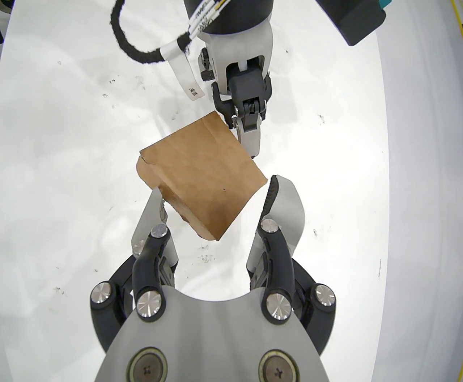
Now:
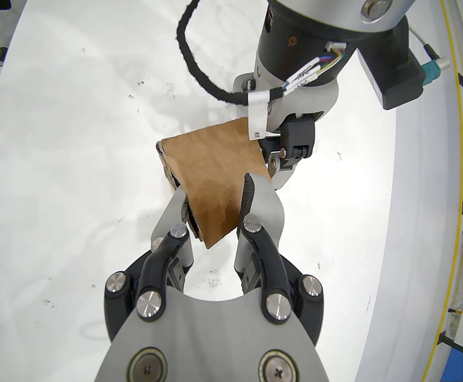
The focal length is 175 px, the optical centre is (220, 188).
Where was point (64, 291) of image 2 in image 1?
[71, 277]
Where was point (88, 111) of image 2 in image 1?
[69, 115]
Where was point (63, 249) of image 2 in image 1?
[65, 240]
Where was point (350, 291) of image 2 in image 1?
[356, 257]
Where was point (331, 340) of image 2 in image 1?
[342, 309]
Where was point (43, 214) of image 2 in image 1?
[44, 211]
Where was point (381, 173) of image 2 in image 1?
[373, 131]
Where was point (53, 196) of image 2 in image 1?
[50, 194]
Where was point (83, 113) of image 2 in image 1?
[65, 118]
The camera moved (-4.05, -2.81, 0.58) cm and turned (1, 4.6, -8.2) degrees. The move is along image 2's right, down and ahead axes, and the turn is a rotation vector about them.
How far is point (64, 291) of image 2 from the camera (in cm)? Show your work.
In image 1: (71, 277)
Lens distortion: small
With the camera's turn undone = (71, 277) rotated by (-1, -4.6, 8.2) degrees = (31, 263)
Parallax in x = 31 - 64 = -33 px
Pixels from centre = 31 - 220 = -189 px
Depth = (focal length * move right - pixels from centre * move ahead) / parallax = (175 * (-4.05) - (-189) * 0.58) / (-33) = (-708.75 - (-109.62)) / (-33) = -599.13 / (-33) = 18.2 cm
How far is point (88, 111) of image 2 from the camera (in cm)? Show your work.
In image 1: (69, 115)
Lens distortion: small
With the camera's turn undone = (69, 115) rotated by (-1, -4.6, 8.2) degrees = (57, 90)
Parallax in x = 57 - 88 = -31 px
Pixels from centre = 57 - 220 = -163 px
Depth = (focal length * move right - pixels from centre * move ahead) / parallax = (175 * (-4.05) - (-163) * 0.58) / (-31) = (-708.75 - (-94.54)) / (-31) = -614.21 / (-31) = 19.8 cm
